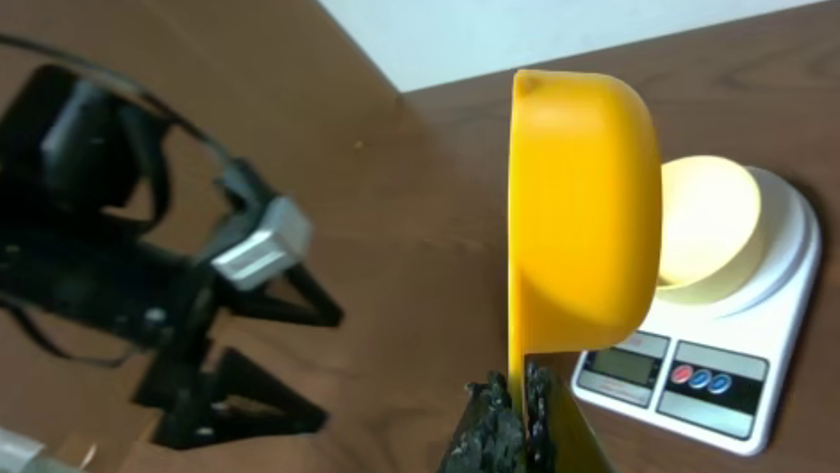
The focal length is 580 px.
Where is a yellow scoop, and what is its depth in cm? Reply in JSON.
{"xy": [584, 220], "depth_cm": 9.8}
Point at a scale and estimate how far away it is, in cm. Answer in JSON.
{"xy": [691, 377], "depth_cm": 40.5}
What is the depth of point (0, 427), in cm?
77.1
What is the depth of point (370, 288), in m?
0.763
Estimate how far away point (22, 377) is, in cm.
78.4
